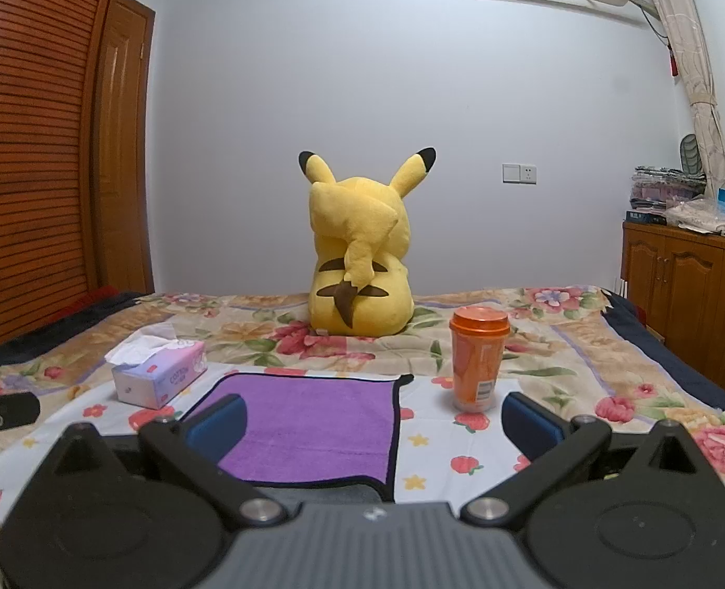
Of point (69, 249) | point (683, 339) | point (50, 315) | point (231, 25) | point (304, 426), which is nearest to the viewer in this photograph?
point (304, 426)

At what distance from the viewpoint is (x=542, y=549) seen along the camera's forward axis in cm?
4.2

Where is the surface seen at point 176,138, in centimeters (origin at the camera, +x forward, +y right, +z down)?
(184.7, -103.3, -87.1)

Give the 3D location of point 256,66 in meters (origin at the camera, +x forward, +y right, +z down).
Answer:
(1.714, -0.559, -1.190)

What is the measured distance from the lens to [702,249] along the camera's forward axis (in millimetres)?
1025

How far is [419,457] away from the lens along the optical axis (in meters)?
0.413

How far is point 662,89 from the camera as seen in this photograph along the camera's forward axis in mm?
1427

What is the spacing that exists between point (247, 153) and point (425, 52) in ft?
3.362

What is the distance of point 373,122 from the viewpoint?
5.689ft

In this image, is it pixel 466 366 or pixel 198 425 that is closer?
pixel 198 425

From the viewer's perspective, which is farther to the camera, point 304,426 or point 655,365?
point 655,365

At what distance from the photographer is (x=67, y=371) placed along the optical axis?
60.3 centimetres

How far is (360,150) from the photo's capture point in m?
1.774

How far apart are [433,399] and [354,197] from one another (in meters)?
0.460

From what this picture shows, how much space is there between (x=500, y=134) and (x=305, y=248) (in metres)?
1.116

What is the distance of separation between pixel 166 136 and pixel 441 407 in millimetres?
2085

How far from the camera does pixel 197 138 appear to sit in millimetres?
1835

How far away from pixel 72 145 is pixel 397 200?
953 mm

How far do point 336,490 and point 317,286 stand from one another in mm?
586

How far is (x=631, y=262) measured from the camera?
161.4 centimetres

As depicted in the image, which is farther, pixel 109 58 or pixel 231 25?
pixel 231 25

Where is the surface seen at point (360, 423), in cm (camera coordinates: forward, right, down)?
(48.2, -0.3, 16.6)

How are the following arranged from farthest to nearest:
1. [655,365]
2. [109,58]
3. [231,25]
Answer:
[231,25] → [109,58] → [655,365]
